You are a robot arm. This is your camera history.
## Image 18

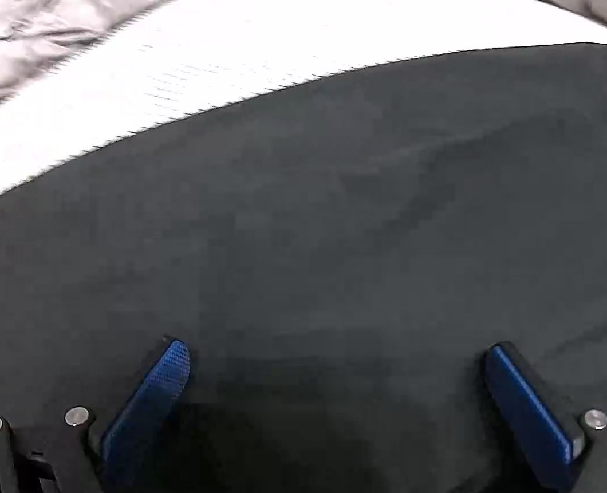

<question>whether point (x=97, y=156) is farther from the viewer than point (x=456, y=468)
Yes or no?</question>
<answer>yes</answer>
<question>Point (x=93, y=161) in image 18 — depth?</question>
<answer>roughly 0.241 m</answer>
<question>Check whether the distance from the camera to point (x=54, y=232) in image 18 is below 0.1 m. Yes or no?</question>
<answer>no</answer>
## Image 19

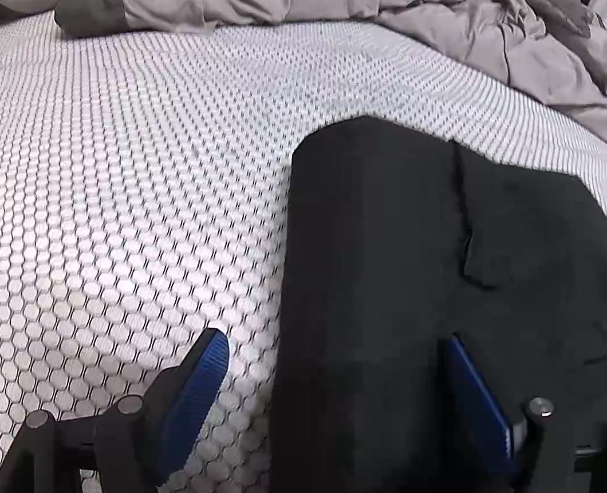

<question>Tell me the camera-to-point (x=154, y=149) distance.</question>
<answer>roughly 0.225 m</answer>
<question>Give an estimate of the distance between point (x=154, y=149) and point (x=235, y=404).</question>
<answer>roughly 0.175 m</answer>
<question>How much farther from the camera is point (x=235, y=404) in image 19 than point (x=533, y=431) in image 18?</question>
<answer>0.074 m</answer>
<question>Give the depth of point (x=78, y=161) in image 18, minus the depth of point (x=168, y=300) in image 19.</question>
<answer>0.080 m</answer>
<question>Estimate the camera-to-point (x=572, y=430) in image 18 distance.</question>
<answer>roughly 0.056 m</answer>
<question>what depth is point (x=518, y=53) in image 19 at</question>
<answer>roughly 0.480 m</answer>
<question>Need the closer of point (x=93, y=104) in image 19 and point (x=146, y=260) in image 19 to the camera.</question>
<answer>point (x=146, y=260) in image 19</answer>
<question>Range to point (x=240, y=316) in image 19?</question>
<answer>roughly 0.168 m</answer>
